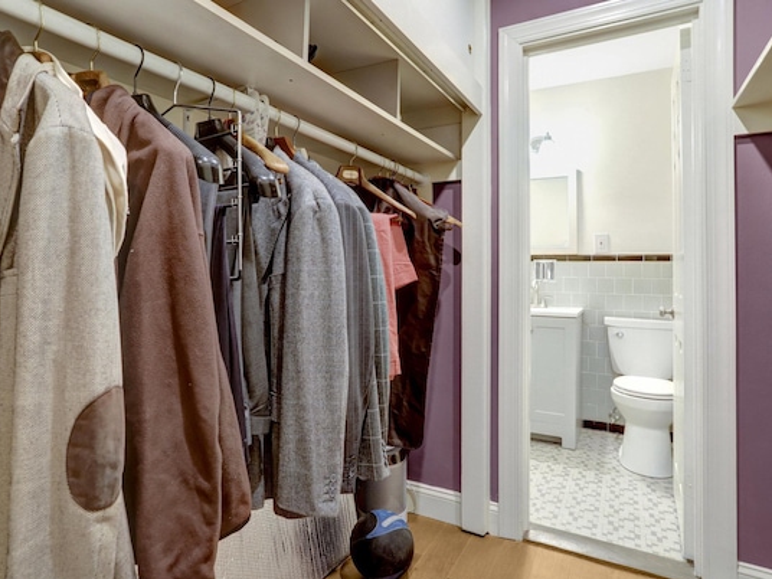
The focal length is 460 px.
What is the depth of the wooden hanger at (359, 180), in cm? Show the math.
Endpoints: (337, 174), (417, 215)
True span ≈ 29.0 cm
Span in pixels = sqrt((417 - 337)^2 + (215 - 174)^2) = 90 px
Depth = focal length * true span / span in pixels = 460 * 29.0 / 90 = 148.2 cm
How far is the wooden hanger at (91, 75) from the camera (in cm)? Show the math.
Endpoints: (95, 29), (103, 87)
True span ≈ 10.4 cm
Span in pixels = sqrt((103 - 95)^2 + (87 - 29)^2) = 59 px
Depth = focal length * true span / span in pixels = 460 * 10.4 / 59 = 81.1 cm
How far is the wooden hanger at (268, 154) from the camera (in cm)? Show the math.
Endpoints: (241, 137), (288, 173)
True span ≈ 12.5 cm
Span in pixels = sqrt((288 - 241)^2 + (173 - 137)^2) = 59 px
Depth = focal length * true span / span in pixels = 460 * 12.5 / 59 = 97.5 cm
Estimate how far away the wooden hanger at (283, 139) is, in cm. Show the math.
Endpoints: (280, 110), (290, 158)
True span ≈ 11.9 cm
Span in pixels = sqrt((290 - 280)^2 + (158 - 110)^2) = 49 px
Depth = focal length * true span / span in pixels = 460 * 11.9 / 49 = 111.7 cm
